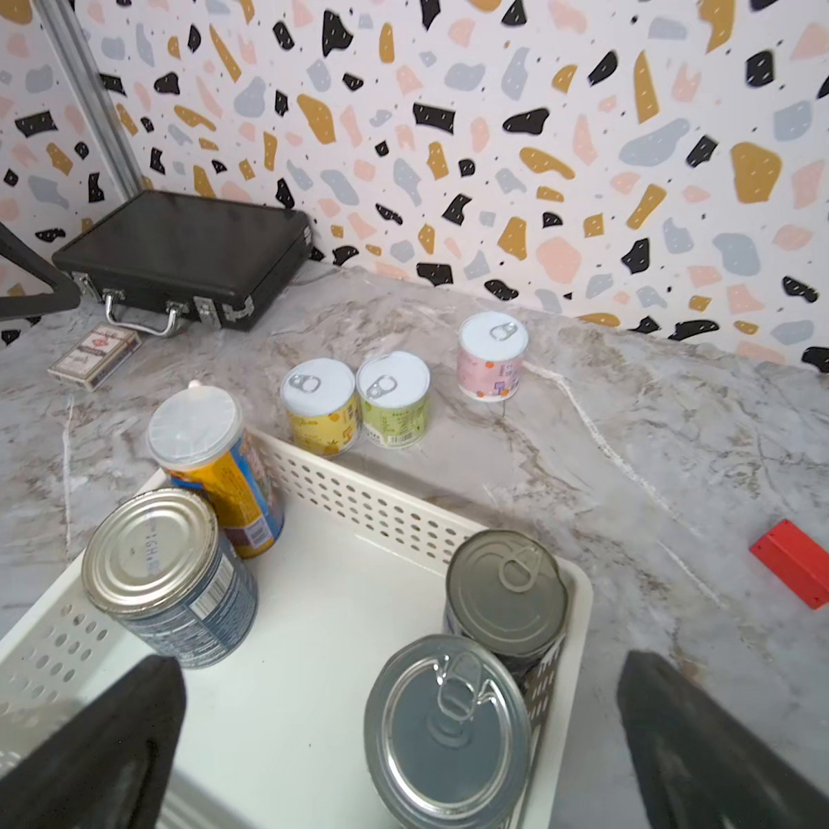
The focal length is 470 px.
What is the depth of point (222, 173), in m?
0.71
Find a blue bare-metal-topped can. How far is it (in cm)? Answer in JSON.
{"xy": [447, 733], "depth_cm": 23.9}
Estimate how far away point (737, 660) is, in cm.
35.6
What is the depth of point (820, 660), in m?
0.35
